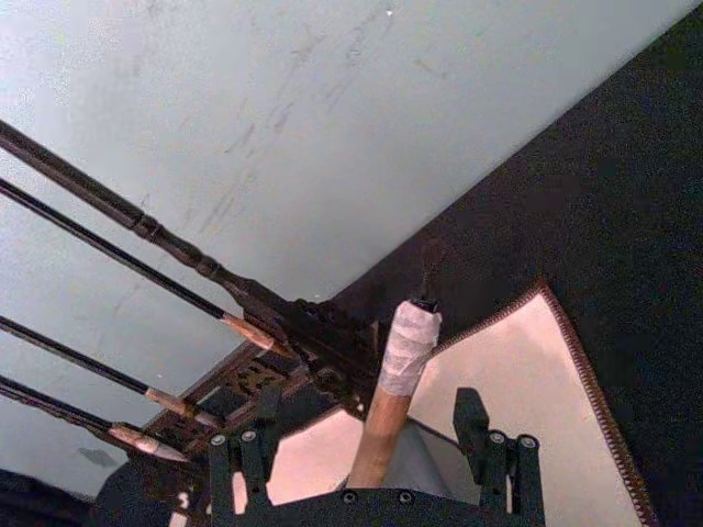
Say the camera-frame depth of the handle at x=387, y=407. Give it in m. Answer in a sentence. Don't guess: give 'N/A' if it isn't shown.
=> Relative to the camera, the handle at x=387, y=407 sits at a depth of 0.147 m.
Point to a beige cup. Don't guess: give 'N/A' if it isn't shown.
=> N/A
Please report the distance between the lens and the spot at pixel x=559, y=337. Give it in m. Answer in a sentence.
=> The camera sees the spot at pixel x=559, y=337 at a depth of 0.235 m.
